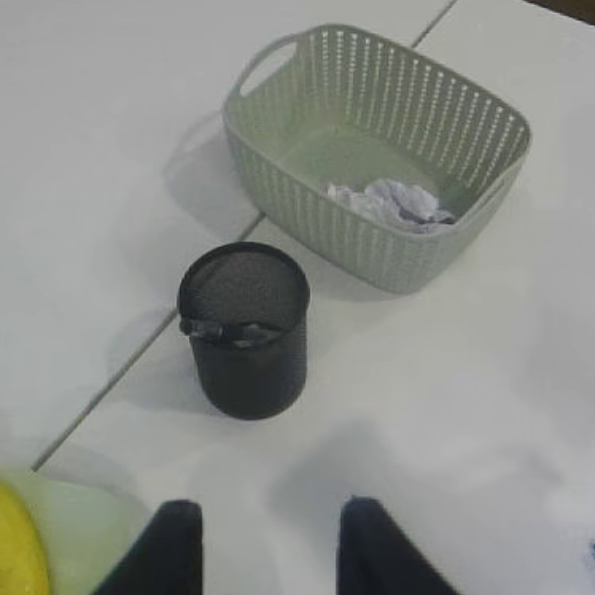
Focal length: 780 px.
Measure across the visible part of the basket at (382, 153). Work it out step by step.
Actual span ≈ 17.3 cm
Edge pixels: (307, 247), (420, 54)
Span in pixels = √((420 - 307)² + (247 - 54)²) = 224 px
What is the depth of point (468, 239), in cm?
58.1
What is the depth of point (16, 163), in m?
0.701
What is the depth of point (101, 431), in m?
0.565
